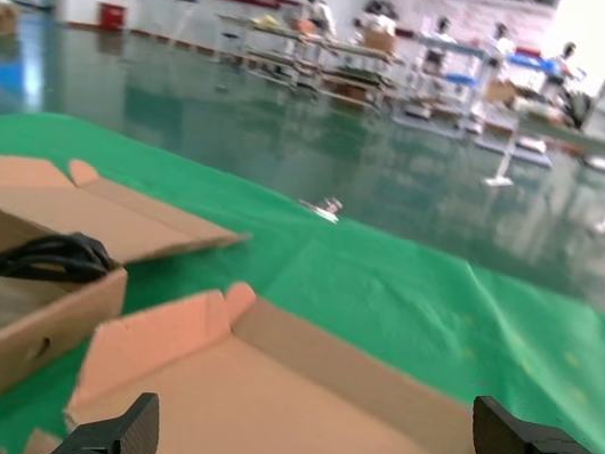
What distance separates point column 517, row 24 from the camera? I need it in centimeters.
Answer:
469.5 centimeters
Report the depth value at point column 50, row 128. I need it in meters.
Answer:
0.813 meters
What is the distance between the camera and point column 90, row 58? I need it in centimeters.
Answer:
500.2 centimeters
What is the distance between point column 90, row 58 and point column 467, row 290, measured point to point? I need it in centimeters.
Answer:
550.5 centimeters
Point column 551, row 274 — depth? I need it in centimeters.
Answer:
246.7 centimeters
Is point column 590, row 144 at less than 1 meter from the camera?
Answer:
no
